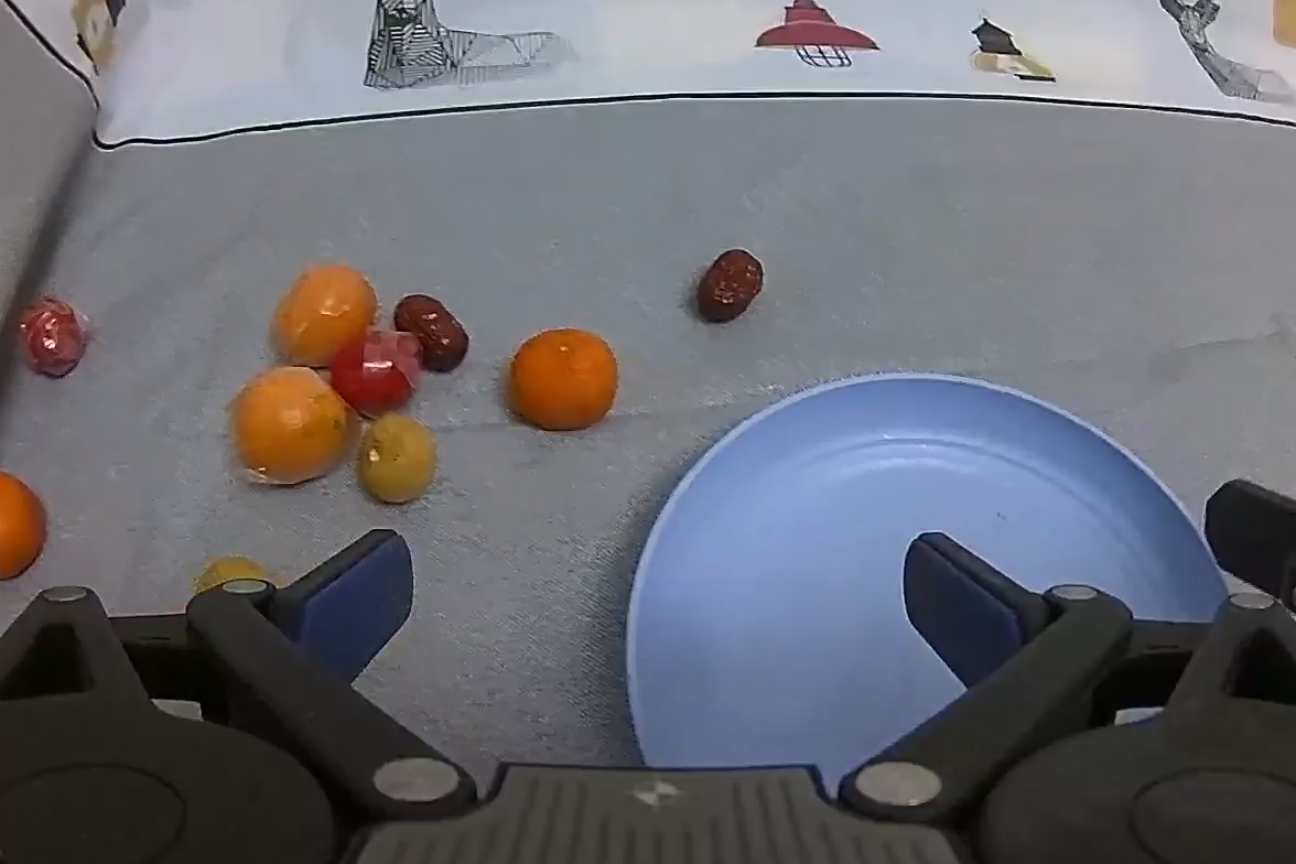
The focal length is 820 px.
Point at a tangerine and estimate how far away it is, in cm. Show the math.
Location: (563, 379)
Opposite edges: (505, 380), (618, 380)
Size in pixels = 618 - 505 = 113 px
Real size: about 4.0 cm
Distance from the camera = focal length * real size / size in pixels = 820 * 4.0 / 113 = 29.0 cm
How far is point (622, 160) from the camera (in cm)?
40.0
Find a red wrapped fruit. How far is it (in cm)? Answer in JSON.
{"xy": [376, 370], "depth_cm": 27.5}
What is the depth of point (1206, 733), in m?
0.058
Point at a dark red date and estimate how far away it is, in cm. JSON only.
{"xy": [431, 332], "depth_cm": 29.8}
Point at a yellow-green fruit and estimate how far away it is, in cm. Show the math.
Location: (398, 456)
Opposite edges: (394, 503), (400, 414)
Size in pixels = sqrt((400 - 394)^2 + (503 - 414)^2) = 89 px
Real size: about 3.0 cm
Distance from the camera = focal length * real size / size in pixels = 820 * 3.0 / 89 = 27.6 cm
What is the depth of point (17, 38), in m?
0.287
